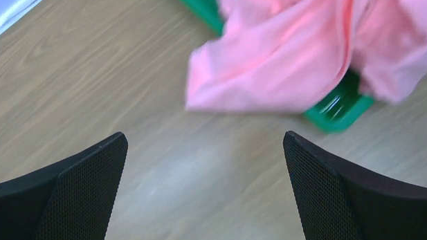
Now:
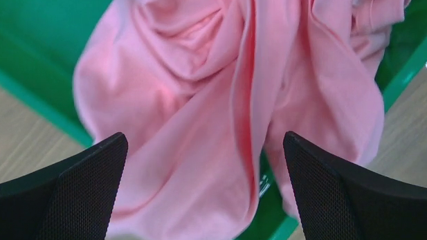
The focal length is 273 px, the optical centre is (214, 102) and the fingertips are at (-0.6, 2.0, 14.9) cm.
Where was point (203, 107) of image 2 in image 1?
[305, 11]
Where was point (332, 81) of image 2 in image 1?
out of view
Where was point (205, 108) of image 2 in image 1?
[306, 12]
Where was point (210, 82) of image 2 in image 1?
out of view
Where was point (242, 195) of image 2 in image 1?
[334, 64]
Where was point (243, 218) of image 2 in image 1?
[330, 82]
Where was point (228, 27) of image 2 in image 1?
out of view
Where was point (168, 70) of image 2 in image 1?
out of view
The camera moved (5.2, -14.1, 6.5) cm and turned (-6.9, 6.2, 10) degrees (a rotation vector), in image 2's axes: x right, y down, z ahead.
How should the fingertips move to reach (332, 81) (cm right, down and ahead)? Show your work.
Same point in image 1: out of view, so can't triangulate
Estimated depth ≈ 18.1 cm
Right of the camera = (x - centre x) × depth / focal length = (332 - 214) × 18.1 / 273 = 7.8 cm
Down from the camera = (y - centre y) × depth / focal length = (81 - 102) × 18.1 / 273 = -1.4 cm
Offset = (right, down, depth) - fingertips = (7.8, -1.4, 18.1) - (-0.6, 2.0, 14.9) = (8.4, -3.4, 3.2) cm
Would the fingertips close on that exact spot? no
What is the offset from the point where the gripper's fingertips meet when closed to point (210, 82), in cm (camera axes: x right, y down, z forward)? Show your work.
Same point in image 1: out of view, so can't triangulate
Estimated depth ≈ 19.6 cm
Right of the camera = (x - centre x) × depth / focal length = (210 - 214) × 19.6 / 273 = -0.3 cm
Down from the camera = (y - centre y) × depth / focal length = (82 - 102) × 19.6 / 273 = -1.4 cm
Offset = (right, down, depth) - fingertips = (-0.3, -1.4, 19.6) - (-0.6, 2.0, 14.9) = (0.3, -3.4, 4.7) cm
Would the fingertips close on that exact spot? no
